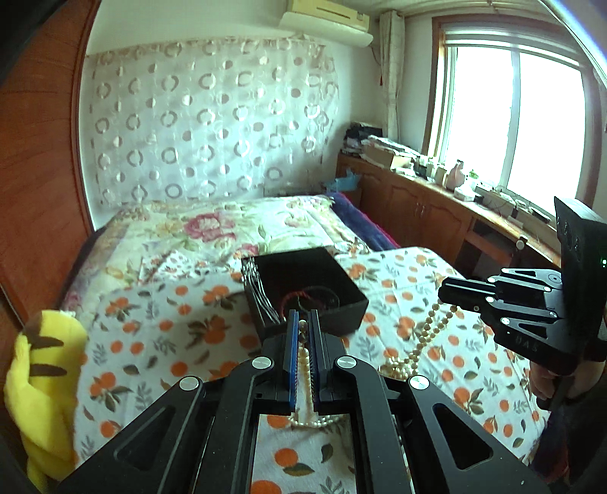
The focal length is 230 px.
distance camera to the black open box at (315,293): 334 millimetres.
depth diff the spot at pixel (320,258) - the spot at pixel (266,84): -1227 millimetres.
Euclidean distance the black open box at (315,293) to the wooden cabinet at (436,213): 1354 millimetres.
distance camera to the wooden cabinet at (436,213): 1325 millimetres.
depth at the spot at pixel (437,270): 435 millimetres.
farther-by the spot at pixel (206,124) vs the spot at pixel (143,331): 1349 millimetres.
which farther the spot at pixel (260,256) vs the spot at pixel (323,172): The spot at pixel (323,172).
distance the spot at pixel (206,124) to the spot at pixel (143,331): 1908 millimetres.
